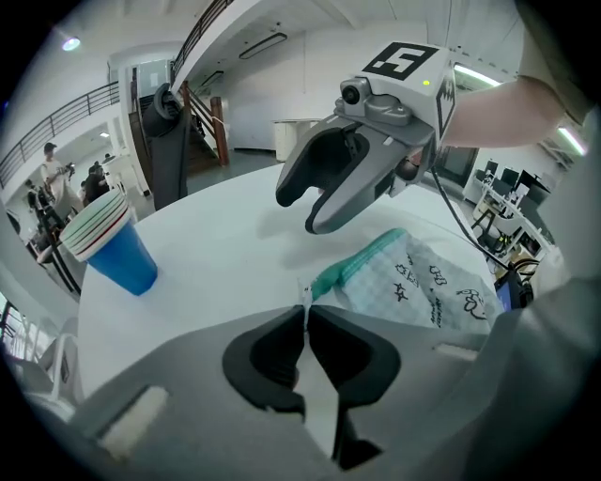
Input: Give me the depth of the pouch at pixel 426,282. Use a full sentence.
Output: Along the camera's viewing axis, the pouch at pixel 426,282 is 11.2 centimeters out.
Input: What's the depth to the teal zipper at pixel 362,263? Use a full sentence.
Output: The teal zipper at pixel 362,263 has a depth from the camera of 12.8 centimeters.
Input: What's the camera's distance to the surface at 346,291? Use a full sentence.
Output: The distance from the camera to the surface at 346,291 is 11.1 centimeters.
Input: How much distance separates the camera from the surface at 250,113? Use a full sentence.
Output: Looking through the camera, the surface at 250,113 is about 268.0 centimeters away.
Input: Calculate the distance from the pouch at pixel 426,282 to the teal zipper at pixel 362,263. Use a full sentence.
Output: The pouch at pixel 426,282 and the teal zipper at pixel 362,263 sit about 7.3 centimeters from each other.
